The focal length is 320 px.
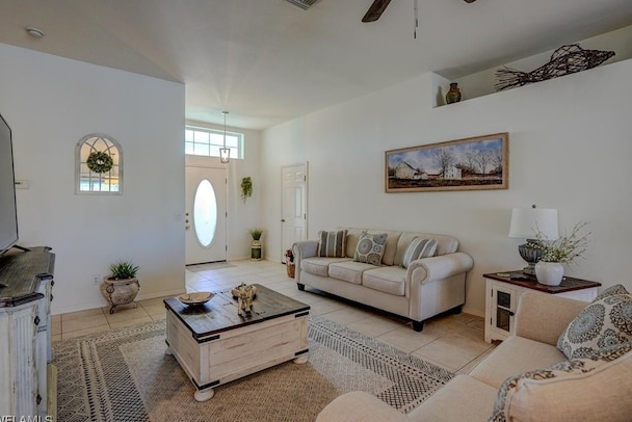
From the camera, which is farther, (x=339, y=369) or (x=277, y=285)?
(x=277, y=285)

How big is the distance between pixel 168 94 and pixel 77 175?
152 cm

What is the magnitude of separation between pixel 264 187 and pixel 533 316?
5.96 metres

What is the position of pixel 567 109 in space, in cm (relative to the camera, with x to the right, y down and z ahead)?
(233, -94, 297)

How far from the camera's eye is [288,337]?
7.99 feet

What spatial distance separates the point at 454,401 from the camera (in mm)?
1285

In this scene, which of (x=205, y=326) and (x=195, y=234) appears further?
(x=195, y=234)

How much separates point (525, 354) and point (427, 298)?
1.49m

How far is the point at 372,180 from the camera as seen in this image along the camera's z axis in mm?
4722

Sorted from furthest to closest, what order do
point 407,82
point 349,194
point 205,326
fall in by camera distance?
1. point 349,194
2. point 407,82
3. point 205,326

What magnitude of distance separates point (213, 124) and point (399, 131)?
4069 millimetres

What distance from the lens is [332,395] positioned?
2.09 metres

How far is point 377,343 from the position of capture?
2858 mm

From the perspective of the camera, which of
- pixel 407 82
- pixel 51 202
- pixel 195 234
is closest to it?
pixel 51 202

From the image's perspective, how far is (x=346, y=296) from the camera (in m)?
3.82

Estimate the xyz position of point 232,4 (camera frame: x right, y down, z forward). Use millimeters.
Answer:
(-672, -1653, 2545)

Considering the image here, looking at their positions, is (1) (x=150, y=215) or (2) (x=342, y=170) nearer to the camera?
(1) (x=150, y=215)

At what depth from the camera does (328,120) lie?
545 cm

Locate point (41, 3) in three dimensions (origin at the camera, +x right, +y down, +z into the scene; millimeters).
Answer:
(-2257, -1701, 2594)

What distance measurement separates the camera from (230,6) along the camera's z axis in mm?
2572

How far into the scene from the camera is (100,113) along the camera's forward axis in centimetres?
381

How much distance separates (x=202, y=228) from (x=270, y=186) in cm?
168

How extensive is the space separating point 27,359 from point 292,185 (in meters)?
5.19
